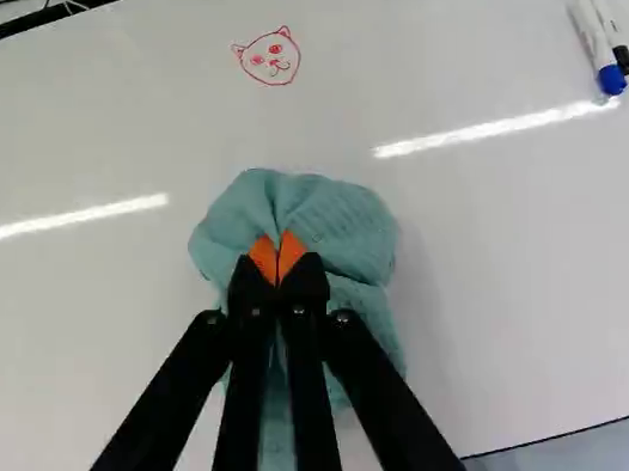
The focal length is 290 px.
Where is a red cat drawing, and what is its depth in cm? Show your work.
Location: (269, 55)
Endpoints: (244, 71), (298, 49)
Size in pixels = sqrt((298 - 244)^2 + (71 - 49)^2) = 58 px
Physical size: about 7.2 cm
Depth = focal length * physical size / size in pixels = 290 * 7.2 / 58 = 36.0 cm
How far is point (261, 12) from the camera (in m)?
0.379
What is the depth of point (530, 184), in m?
0.263
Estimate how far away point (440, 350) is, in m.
0.232
